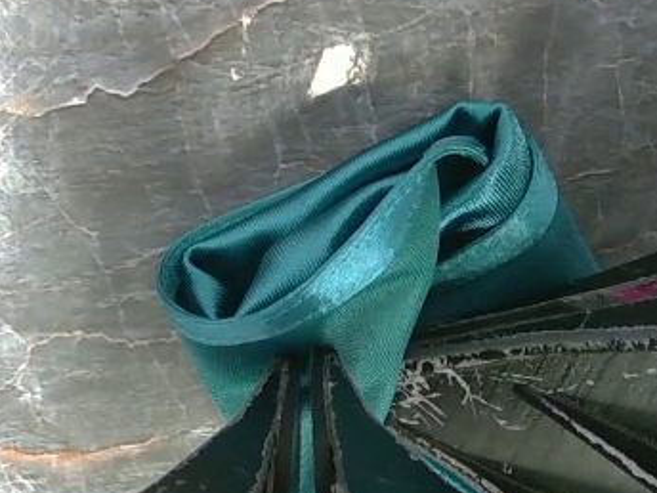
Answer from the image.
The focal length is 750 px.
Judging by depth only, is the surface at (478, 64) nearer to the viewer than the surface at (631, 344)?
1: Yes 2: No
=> 2
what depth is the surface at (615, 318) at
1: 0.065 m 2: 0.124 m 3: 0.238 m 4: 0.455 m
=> 2
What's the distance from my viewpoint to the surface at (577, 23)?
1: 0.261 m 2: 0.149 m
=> 2
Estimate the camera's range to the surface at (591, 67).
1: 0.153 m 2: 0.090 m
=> 1
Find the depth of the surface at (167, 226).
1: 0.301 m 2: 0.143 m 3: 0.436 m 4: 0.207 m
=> 2
